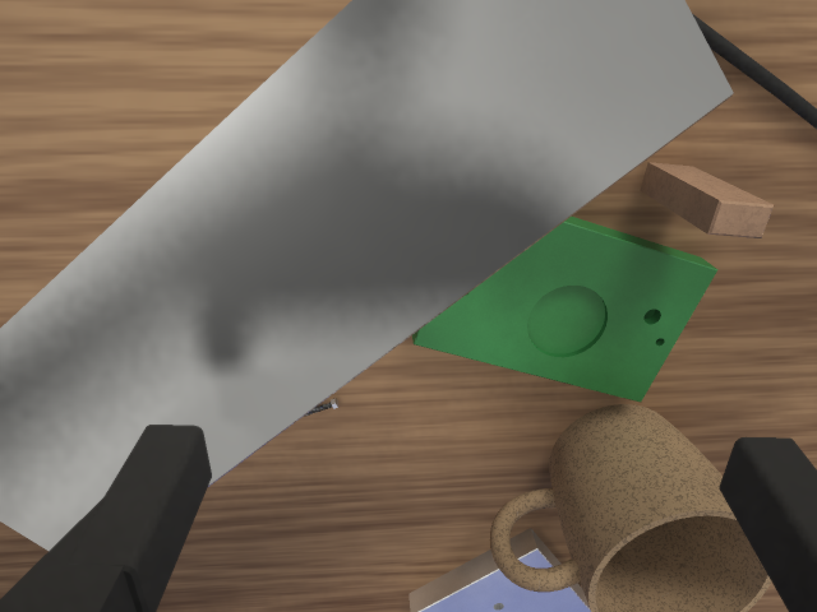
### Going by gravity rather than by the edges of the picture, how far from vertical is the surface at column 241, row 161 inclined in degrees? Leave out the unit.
90

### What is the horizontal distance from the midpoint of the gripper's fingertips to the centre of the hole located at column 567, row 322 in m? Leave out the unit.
0.10

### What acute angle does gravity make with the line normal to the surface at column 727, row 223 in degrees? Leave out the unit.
0

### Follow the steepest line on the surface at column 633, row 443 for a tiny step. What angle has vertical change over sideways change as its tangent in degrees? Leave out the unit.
86

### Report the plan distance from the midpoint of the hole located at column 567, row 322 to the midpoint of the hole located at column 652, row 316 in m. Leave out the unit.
0.04

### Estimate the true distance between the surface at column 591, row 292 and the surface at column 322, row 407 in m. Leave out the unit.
0.14

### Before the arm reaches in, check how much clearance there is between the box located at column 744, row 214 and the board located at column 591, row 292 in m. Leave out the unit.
0.02

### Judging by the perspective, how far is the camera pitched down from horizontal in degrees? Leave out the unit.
64

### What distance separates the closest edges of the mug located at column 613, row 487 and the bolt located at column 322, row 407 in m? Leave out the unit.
0.10

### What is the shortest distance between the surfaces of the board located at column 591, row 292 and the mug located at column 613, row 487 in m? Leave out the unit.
0.01

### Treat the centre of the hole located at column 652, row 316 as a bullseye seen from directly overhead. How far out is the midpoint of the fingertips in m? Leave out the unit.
0.13

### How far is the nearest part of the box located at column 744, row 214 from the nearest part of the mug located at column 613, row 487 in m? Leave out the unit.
0.11

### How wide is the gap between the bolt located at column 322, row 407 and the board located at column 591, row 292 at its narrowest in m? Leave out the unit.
0.05

